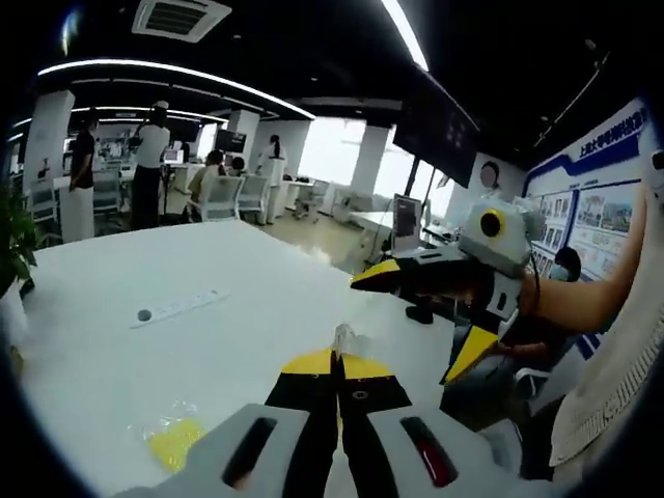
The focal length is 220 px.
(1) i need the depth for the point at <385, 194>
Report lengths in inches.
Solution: about 189 in
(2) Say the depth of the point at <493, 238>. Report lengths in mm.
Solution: about 167 mm
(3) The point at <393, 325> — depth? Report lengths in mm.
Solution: about 599 mm
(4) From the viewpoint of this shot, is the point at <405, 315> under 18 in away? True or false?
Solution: false
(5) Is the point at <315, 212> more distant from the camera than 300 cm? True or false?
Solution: true
